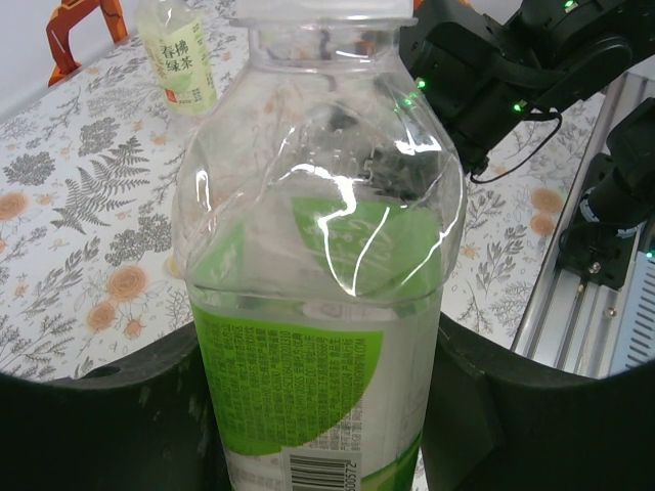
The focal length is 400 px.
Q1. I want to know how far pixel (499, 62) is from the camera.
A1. Around 26.5 centimeters

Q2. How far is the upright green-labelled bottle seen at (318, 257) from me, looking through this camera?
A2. Around 6.8 centimeters

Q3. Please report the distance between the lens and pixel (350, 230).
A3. Around 6.8 centimeters

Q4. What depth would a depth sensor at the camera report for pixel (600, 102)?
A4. Around 59.9 centimeters

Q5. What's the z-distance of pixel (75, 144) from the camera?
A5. Around 53.2 centimeters

